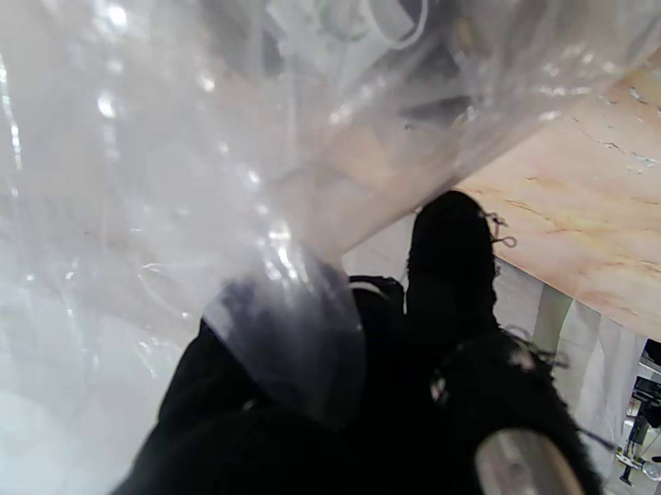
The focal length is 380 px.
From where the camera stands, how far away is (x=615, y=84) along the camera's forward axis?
149mm

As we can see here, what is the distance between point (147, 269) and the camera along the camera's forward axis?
0.391 meters

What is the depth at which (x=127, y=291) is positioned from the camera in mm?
394

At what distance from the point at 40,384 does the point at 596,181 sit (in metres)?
0.499

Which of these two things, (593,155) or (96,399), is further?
(96,399)

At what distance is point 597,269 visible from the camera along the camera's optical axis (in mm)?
373

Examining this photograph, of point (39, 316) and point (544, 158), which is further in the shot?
point (39, 316)

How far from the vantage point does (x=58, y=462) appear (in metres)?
0.378

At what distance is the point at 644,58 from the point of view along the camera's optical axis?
132 millimetres

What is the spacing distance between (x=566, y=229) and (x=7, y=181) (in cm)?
51.6

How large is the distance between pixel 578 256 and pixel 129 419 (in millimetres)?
481

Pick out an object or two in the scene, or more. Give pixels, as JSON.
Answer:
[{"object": "crumpled film", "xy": [135, 171]}]

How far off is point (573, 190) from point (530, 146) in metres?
0.055

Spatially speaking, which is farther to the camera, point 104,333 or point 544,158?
point 104,333

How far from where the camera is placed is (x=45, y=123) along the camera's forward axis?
371 millimetres

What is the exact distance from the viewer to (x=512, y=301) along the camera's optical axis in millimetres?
527

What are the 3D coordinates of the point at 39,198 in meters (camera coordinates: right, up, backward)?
(-0.273, 0.046, -0.383)

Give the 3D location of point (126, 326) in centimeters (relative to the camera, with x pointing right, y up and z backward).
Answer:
(-20.2, -7.9, -39.4)
